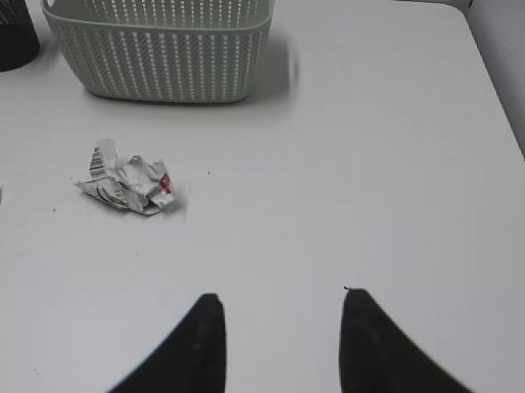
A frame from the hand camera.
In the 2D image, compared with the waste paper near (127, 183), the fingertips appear lower.
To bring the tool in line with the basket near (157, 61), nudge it left.
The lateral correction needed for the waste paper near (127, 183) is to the left.
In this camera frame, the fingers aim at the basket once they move up.
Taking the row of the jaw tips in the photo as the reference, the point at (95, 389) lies below it.
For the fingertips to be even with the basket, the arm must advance 38.1 centimeters.
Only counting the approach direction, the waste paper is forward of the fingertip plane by 29.2 centimeters.
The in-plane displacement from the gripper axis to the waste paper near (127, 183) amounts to 12.5 centimeters left and 6.5 centimeters down.
